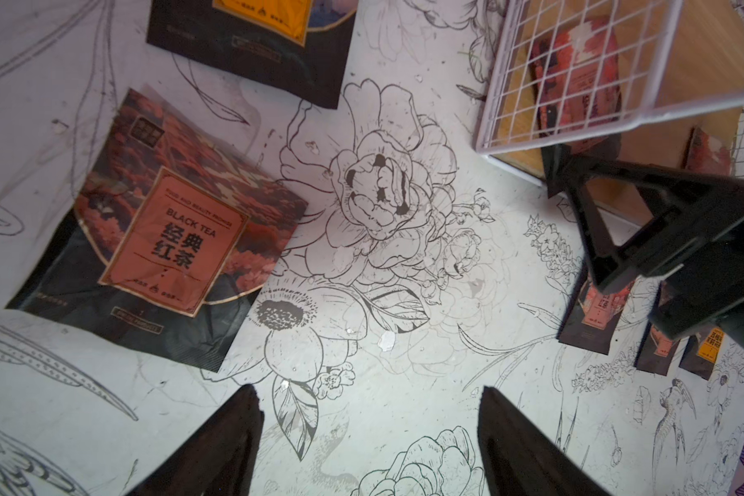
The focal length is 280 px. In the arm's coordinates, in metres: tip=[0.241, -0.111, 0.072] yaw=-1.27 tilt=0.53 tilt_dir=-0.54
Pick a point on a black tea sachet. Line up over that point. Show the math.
Black tea sachet: at (158, 241)
Where the gripper would land: (324, 327)
Offset right in the picture ≈ -0.070 m
Offset up in the picture ≈ 0.048 m
Picture right, in the arm's axes = (cos(yaw), sin(yaw)) = (cos(-1.27), sin(-1.27)) = (0.296, -0.955)
Picture up, in the arm's axes = (-sin(yaw), cos(yaw)) = (0.955, 0.296)
Move = offset right × picture right + offset up × picture up = -0.070 × (0.296, -0.955) + 0.048 × (0.955, 0.296) = (0.025, 0.081) m
Goal = tip + move = (0.241, -0.111) + (0.025, 0.081) = (0.266, -0.030) m
Length of the move = √(0.025² + 0.081²) = 0.085 m
Lined up to begin with (within 0.02 m)? 0.085 ≥ 0.02, so no
